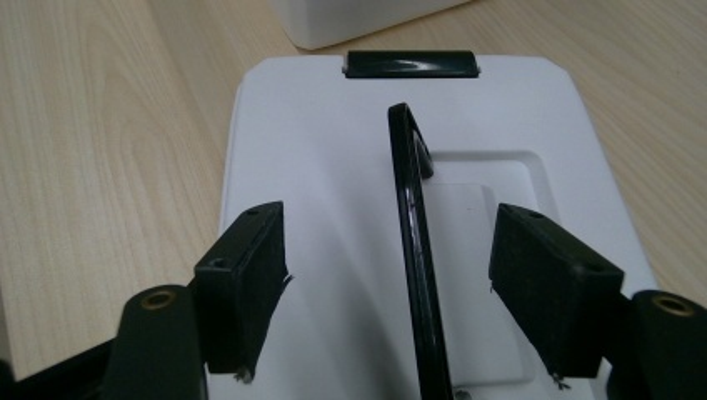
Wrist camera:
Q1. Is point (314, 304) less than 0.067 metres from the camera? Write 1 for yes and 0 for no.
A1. 0

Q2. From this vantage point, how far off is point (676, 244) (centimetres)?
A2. Around 18.4 centimetres.

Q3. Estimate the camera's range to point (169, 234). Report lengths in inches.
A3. Around 6.8 inches.

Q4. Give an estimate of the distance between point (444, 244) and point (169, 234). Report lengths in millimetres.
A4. Around 128 millimetres.

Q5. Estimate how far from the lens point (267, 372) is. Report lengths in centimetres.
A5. Around 12.8 centimetres.

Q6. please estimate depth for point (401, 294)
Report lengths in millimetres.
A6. Around 141 millimetres.

